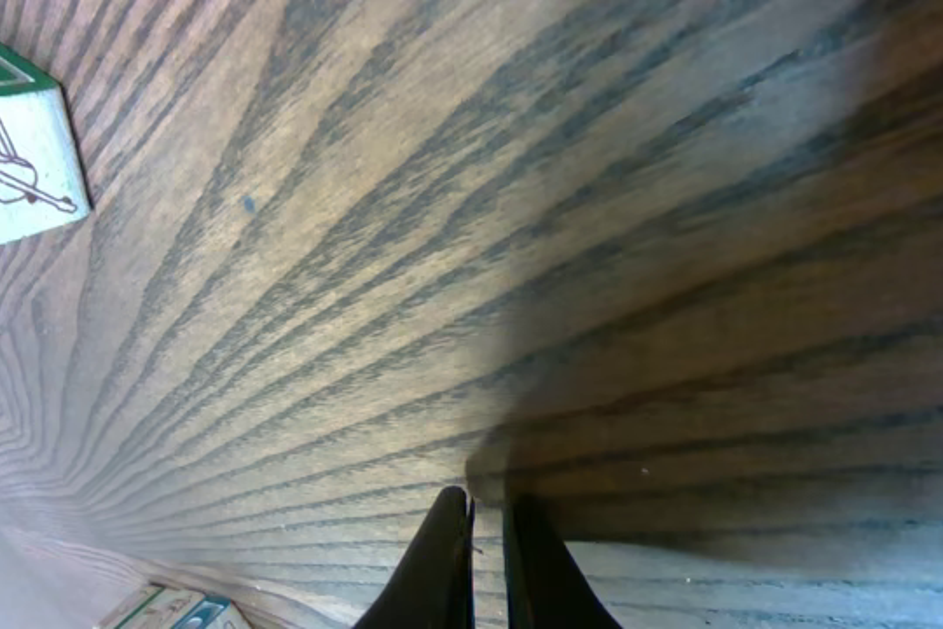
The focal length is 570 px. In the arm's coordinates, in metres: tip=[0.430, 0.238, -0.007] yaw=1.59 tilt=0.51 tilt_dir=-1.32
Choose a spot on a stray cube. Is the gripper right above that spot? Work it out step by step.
Stray cube: pixel (18, 193)
Going straight down, the gripper lands at: (514, 504)
Error right in the picture: about -0.107 m
Error up in the picture: about 0.041 m
Picture right, in the arm's axes = (cos(yaw), sin(yaw)) = (cos(1.59), sin(1.59)) = (-0.019, 1.000)
Picture up, in the arm's axes = (-sin(yaw), cos(yaw)) = (-1.000, -0.019)
Move = error right * picture right + error up * picture up = -0.107 * (-0.019, 1.000) + 0.041 * (-1.000, -0.019) = (-0.039, -0.108) m
New position = tip + move = (0.430, 0.238) + (-0.039, -0.108) = (0.391, 0.130) m
Length of the move = sqrt((-0.039)^2 + (-0.108)^2) = 0.115 m
Lined up (within 0.02 m)? 0.115 >= 0.02, so no
